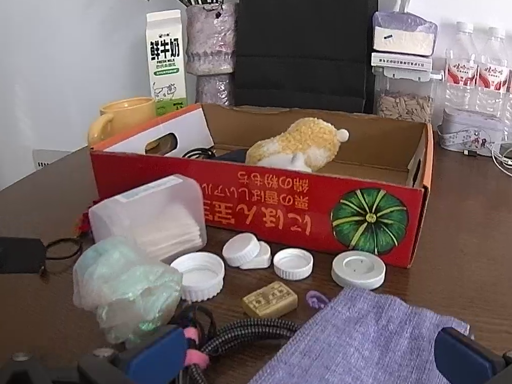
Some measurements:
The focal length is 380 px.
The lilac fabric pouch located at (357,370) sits 0.198 m from the camera.
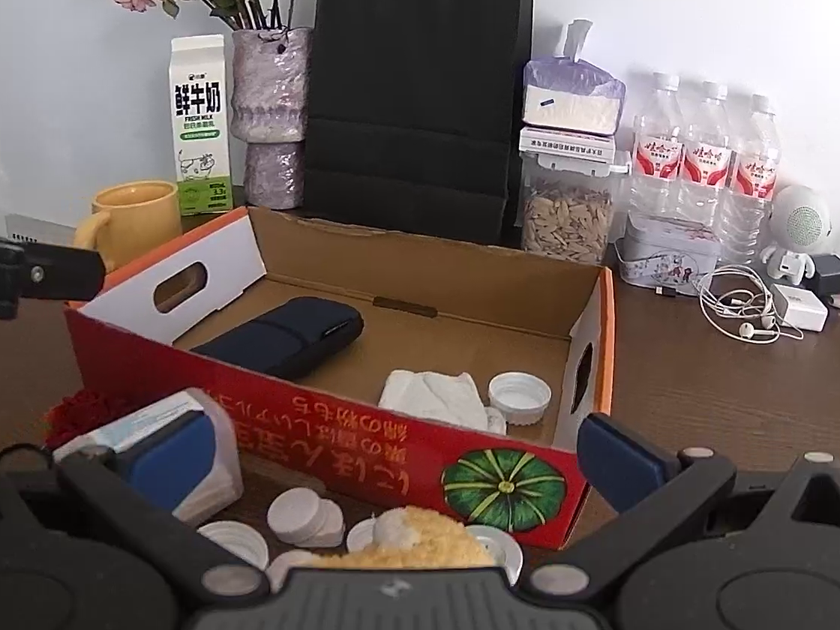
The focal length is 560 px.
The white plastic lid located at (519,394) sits 0.349 m from the camera.
